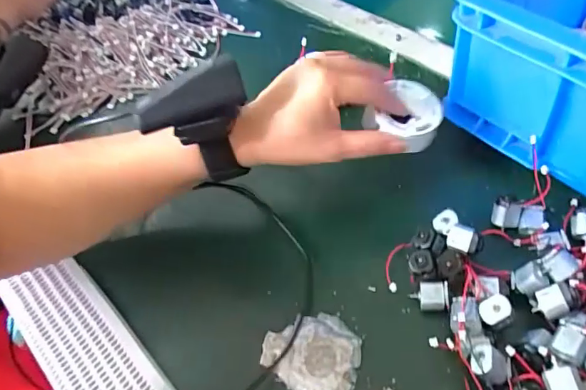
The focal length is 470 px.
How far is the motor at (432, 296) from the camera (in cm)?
33.1
